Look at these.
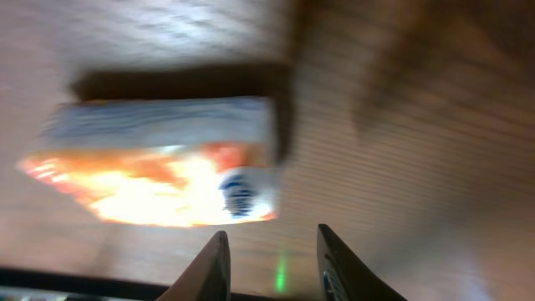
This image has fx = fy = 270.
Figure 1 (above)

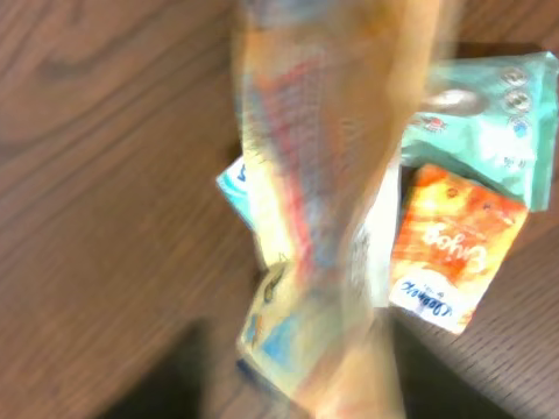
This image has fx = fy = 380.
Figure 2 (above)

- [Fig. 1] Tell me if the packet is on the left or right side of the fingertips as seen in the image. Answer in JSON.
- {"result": "left"}
